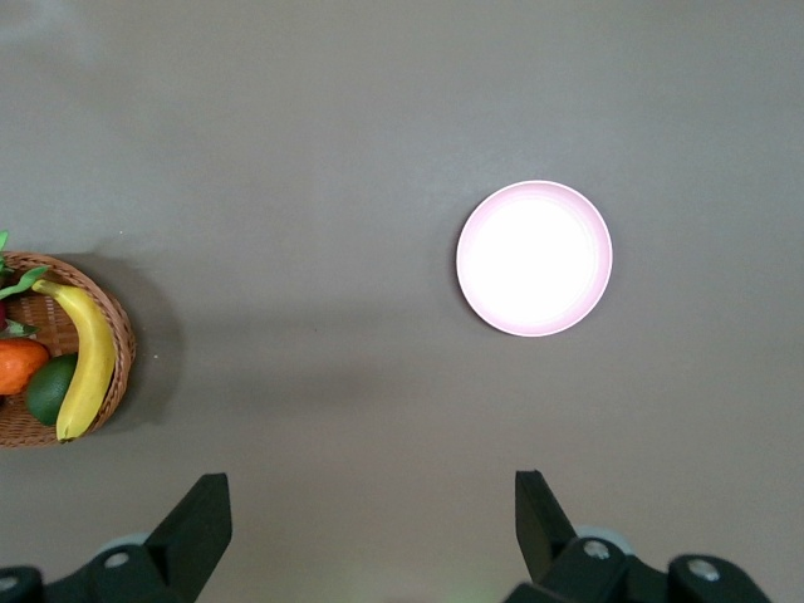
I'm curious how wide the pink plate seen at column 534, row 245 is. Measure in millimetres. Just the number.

195

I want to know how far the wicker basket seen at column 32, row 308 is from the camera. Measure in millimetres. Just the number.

638

